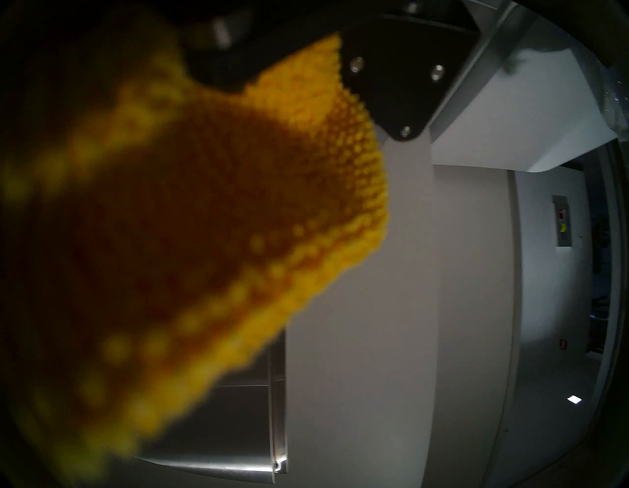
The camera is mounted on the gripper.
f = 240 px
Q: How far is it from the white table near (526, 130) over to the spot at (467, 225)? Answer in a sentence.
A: A string stretched from the white table near (526, 130) to the spot at (467, 225) would measure 0.351 metres.
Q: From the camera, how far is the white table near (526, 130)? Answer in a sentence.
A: From the viewpoint of this photo, the white table near (526, 130) is 0.421 metres away.
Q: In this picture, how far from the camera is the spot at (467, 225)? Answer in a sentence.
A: The distance between the lens and the spot at (467, 225) is 0.718 metres.
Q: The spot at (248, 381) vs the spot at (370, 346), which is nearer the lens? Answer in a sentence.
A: Looking at the spot at (248, 381) and the spot at (370, 346), the camera sits closer to the spot at (248, 381).
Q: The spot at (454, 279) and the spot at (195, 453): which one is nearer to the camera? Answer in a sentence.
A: Of the spot at (454, 279) and the spot at (195, 453), nearest the camera position is the spot at (195, 453).
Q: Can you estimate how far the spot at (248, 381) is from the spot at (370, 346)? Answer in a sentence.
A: In the real scene, the spot at (370, 346) and the spot at (248, 381) are separated by 0.215 metres, point to point.
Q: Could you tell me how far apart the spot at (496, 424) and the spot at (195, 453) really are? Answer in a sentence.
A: The 3D distance between the spot at (496, 424) and the spot at (195, 453) comes to 0.957 metres.
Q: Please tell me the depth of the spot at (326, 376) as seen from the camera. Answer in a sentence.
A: Measured from the camera, the spot at (326, 376) is 0.404 metres away.
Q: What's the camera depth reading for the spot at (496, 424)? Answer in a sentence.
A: Relative to the camera, the spot at (496, 424) sits at a depth of 0.668 metres.
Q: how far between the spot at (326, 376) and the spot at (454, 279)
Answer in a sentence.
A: The spot at (326, 376) and the spot at (454, 279) are 0.522 metres apart.
